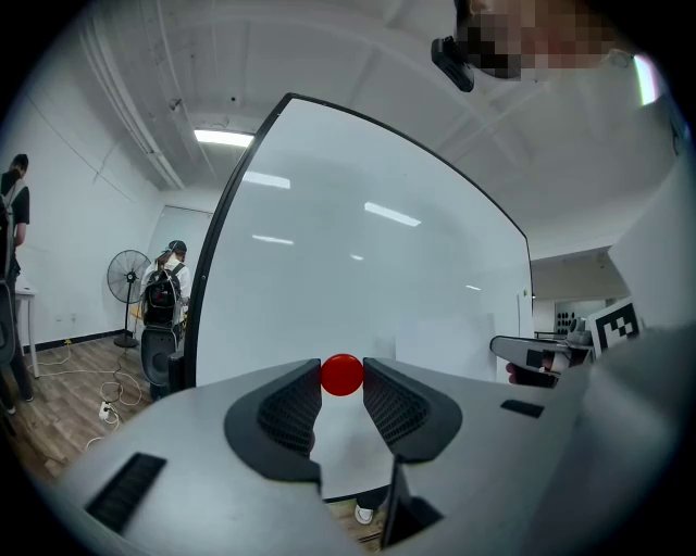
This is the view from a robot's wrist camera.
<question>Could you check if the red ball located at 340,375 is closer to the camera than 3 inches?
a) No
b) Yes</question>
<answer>a</answer>
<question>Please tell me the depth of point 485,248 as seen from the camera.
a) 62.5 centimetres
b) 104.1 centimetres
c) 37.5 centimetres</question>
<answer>c</answer>
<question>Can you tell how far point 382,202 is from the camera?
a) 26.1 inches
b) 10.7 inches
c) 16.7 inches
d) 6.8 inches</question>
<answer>b</answer>
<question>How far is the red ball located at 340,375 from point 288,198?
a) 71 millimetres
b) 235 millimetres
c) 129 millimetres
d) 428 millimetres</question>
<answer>b</answer>
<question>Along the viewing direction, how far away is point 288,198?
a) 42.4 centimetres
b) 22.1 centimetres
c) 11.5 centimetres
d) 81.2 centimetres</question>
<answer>b</answer>
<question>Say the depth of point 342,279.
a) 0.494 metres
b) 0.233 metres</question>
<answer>b</answer>
